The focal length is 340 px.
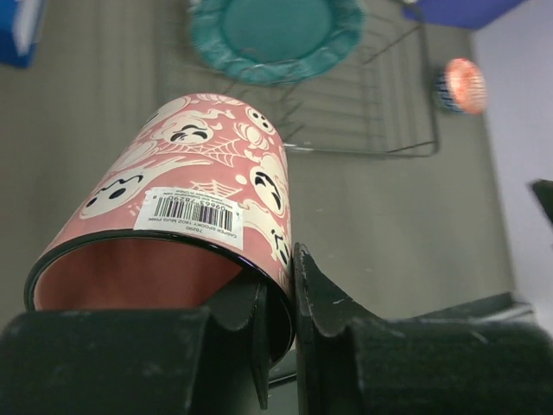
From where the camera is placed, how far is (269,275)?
3.75 inches

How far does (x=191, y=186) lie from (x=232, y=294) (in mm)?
34

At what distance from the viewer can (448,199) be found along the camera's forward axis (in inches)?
26.73

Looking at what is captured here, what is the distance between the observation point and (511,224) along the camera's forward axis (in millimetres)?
769

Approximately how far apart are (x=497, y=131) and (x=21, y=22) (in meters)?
0.899

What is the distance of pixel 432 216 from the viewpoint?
0.648m

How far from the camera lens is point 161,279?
14.9 cm

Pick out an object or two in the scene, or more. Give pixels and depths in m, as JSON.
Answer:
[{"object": "pink ghost-patterned cup", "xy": [194, 185], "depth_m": 0.102}, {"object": "dish rack", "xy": [371, 117], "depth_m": 0.608}]

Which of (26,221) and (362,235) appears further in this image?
(362,235)

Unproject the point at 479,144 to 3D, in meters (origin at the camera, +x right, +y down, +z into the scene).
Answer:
(0.453, -0.144, 0.762)

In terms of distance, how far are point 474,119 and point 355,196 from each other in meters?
0.420

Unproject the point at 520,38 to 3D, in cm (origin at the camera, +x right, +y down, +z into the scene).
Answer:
(54.1, -38.3, 75.4)

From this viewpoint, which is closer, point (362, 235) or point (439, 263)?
point (362, 235)

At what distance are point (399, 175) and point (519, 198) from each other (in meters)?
0.348

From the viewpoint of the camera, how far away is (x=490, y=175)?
764mm

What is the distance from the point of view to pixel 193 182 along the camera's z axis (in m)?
0.102

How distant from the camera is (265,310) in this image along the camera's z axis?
0.101m

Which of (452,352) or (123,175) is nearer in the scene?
(452,352)
